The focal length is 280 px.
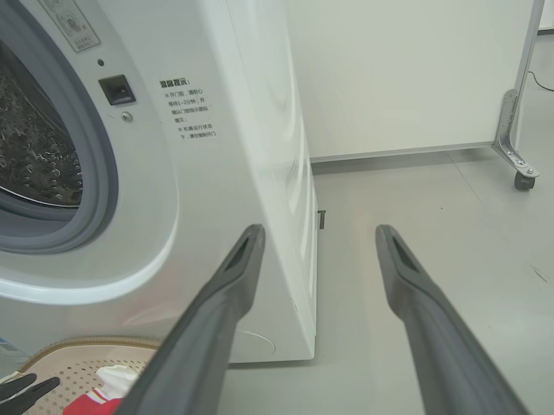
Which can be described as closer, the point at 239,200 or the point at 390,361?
the point at 239,200

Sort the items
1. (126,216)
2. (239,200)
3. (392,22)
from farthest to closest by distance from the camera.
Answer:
(392,22) → (126,216) → (239,200)

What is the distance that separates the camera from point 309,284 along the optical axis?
474 millimetres

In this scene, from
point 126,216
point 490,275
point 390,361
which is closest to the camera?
point 126,216

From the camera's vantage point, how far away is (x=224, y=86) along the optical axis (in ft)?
0.686

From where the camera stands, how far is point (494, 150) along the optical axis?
0.866 m

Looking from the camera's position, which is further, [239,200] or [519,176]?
[519,176]

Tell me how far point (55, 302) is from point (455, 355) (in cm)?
47.9

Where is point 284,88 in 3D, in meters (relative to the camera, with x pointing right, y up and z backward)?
(0.011, 0.180, -0.442)

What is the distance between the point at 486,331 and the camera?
430mm

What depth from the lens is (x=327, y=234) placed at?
0.719 metres

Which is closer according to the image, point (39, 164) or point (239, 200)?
point (239, 200)

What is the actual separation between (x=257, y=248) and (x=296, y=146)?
1.458 feet

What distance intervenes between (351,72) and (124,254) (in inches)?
26.33

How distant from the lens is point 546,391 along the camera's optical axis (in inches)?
13.28

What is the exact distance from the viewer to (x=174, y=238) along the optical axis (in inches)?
11.72

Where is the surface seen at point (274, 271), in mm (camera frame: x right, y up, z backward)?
(-3, -71, -316)

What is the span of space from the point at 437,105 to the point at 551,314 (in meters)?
0.570

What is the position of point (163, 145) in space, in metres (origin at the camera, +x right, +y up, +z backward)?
(-0.096, 0.052, -0.256)

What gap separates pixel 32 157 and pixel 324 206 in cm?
64.6

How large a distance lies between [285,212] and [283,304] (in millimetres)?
118

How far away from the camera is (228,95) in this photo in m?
0.213

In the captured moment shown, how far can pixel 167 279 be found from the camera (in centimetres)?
33.8
